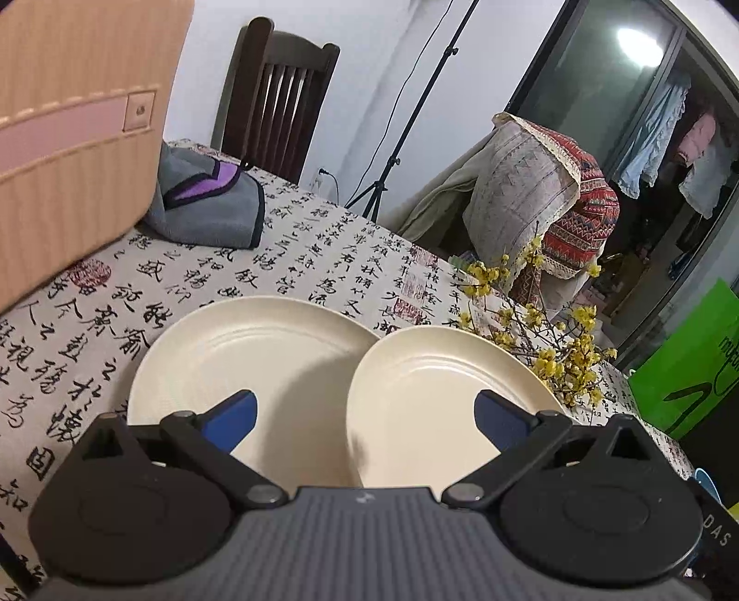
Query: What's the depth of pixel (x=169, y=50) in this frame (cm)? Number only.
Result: 17.4
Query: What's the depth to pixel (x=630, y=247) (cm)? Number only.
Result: 308.6
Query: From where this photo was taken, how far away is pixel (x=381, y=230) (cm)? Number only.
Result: 50.3
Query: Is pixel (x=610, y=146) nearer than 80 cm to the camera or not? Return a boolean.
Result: false
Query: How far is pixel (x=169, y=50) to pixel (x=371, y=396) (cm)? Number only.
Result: 29.6
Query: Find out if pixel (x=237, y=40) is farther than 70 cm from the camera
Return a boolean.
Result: false
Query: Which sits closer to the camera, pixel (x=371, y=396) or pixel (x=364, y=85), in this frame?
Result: pixel (x=371, y=396)
